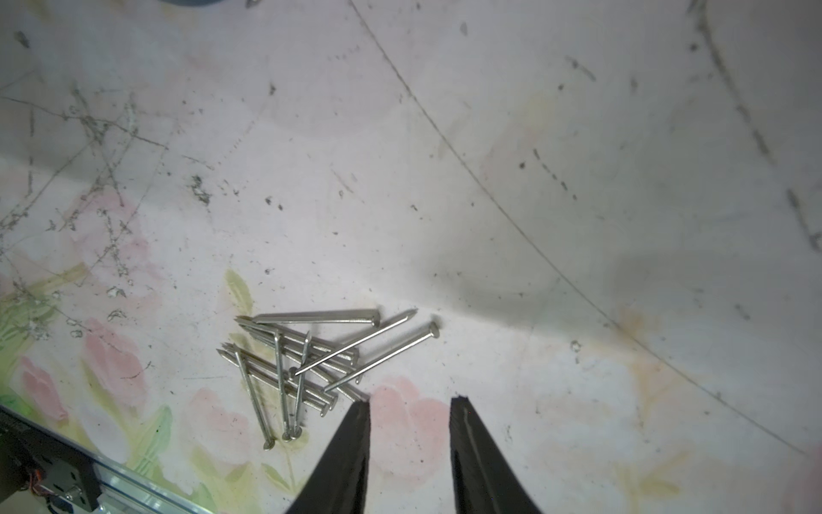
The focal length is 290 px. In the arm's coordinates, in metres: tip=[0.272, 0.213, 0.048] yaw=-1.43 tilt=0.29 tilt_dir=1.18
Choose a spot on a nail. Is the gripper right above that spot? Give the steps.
Nail: at (398, 320)
Going straight down, the gripper lands at: (430, 341)
Gap right in the picture ≈ -0.015 m
Gap up in the picture ≈ 0.009 m
Picture right, in the arm's axes = (cos(yaw), sin(yaw)) = (cos(-1.43), sin(-1.43)) = (0.140, -0.990)
Picture up, in the arm's axes = (-sin(yaw), cos(yaw)) = (0.990, 0.140)
Move = gap right · picture right + gap up · picture up = -0.015 · (0.140, -0.990) + 0.009 · (0.990, 0.140) = (0.007, 0.016) m
Goal = tip + move = (0.272, 0.213) + (0.007, 0.016) = (0.279, 0.229) m
Distance to move = √(0.007² + 0.016²) = 0.017 m
Lined up (within 0.02 m)? 0.017 < 0.02, so yes
